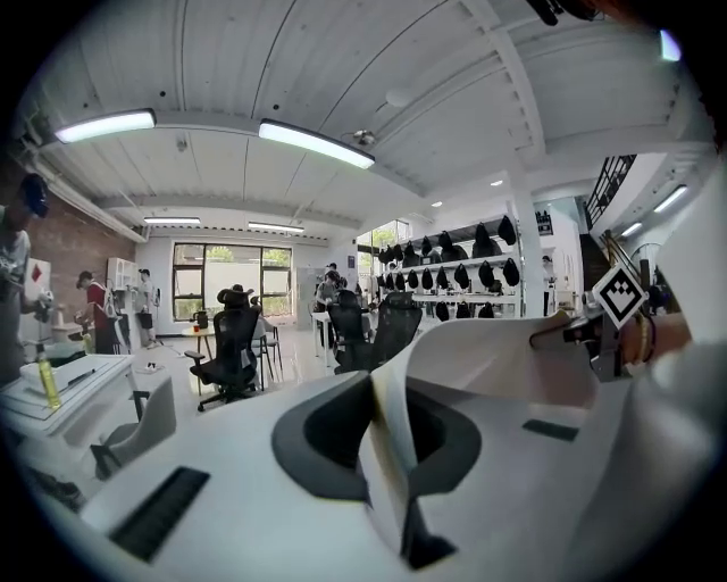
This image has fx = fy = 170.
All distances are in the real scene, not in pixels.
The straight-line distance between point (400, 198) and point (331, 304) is 2.42 meters.
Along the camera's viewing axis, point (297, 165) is 1.96 meters out.
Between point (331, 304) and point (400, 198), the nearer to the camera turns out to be point (331, 304).
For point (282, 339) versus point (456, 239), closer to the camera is point (456, 239).
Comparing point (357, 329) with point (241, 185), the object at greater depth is point (241, 185).
